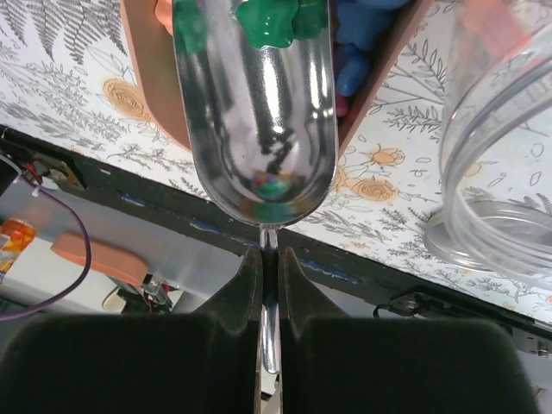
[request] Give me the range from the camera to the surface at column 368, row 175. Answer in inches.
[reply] Around 9.2 in.
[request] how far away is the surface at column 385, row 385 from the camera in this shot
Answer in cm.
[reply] Around 3.0 cm.
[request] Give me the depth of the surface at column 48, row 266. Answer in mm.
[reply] Around 2082 mm.
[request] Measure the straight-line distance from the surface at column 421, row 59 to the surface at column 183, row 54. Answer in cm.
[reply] Around 10.6 cm.
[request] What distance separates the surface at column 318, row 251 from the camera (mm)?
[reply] Around 379 mm.
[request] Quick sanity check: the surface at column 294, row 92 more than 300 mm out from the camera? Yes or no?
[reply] No.
